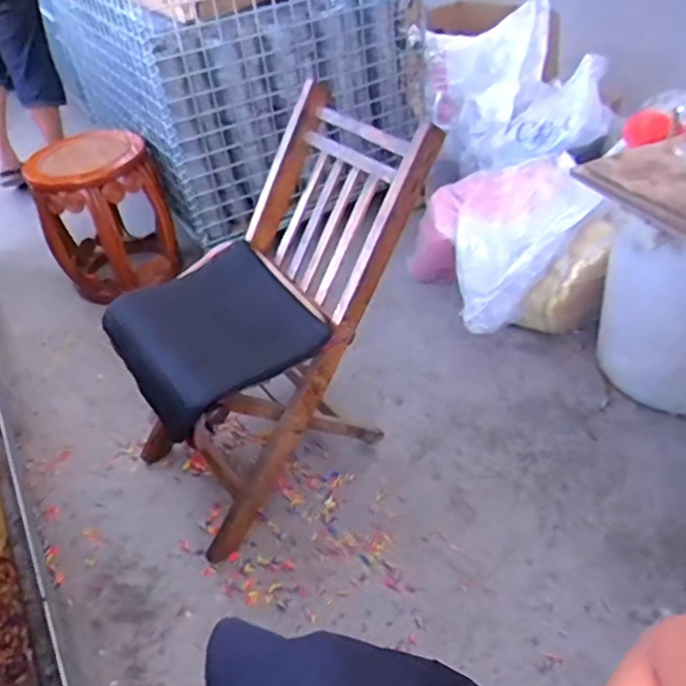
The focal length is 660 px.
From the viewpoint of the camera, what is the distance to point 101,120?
7.600 feet

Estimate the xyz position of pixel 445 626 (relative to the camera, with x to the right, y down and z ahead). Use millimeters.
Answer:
(165, 458, 1065)

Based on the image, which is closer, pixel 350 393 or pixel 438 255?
pixel 350 393

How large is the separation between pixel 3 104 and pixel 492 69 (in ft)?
5.085

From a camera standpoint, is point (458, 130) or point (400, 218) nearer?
point (400, 218)

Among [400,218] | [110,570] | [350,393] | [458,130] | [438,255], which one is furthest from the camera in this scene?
[458,130]

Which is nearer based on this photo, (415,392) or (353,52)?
(415,392)

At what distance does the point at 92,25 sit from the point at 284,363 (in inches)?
47.81

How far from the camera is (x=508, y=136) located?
167.6cm

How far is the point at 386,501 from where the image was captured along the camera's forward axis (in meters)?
1.235

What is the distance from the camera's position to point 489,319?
142.6 cm

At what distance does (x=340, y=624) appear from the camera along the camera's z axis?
1.072 m

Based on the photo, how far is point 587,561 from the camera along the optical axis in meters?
1.123

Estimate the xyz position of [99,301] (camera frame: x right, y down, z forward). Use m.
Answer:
(-0.659, -0.112, 1.786)

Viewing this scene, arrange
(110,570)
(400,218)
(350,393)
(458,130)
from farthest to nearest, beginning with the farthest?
1. (458,130)
2. (350,393)
3. (110,570)
4. (400,218)

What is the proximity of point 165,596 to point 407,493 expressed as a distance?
46.8 centimetres

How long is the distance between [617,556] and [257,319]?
73.2cm

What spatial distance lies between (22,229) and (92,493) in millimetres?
1134

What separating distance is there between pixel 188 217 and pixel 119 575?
3.028ft

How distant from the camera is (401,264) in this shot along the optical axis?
1.650 metres

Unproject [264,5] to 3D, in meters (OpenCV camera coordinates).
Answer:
(-0.178, -0.768, 1.502)

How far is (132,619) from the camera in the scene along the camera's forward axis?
111.1cm

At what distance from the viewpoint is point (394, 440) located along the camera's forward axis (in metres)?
1.337
